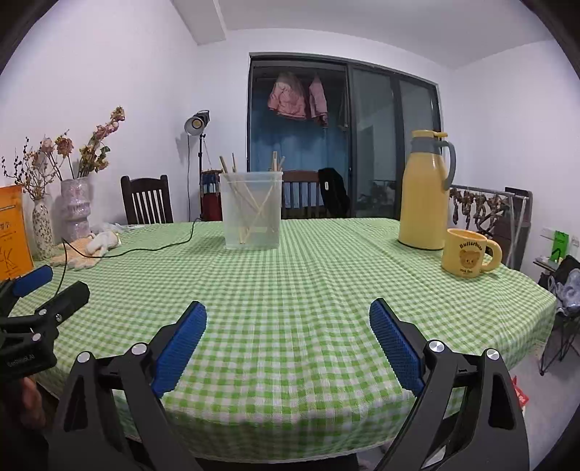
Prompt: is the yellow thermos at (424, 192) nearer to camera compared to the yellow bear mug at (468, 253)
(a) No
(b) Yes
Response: (a) No

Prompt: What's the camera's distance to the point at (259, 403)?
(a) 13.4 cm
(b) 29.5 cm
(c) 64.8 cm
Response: (a) 13.4 cm

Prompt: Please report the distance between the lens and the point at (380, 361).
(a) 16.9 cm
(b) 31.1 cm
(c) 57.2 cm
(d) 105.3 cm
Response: (a) 16.9 cm

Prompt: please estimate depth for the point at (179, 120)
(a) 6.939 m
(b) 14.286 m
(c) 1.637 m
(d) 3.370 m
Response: (c) 1.637 m

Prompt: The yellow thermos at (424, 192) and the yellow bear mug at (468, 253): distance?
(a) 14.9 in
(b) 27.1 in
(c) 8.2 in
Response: (c) 8.2 in

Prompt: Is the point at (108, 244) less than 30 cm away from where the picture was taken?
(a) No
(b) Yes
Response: (a) No

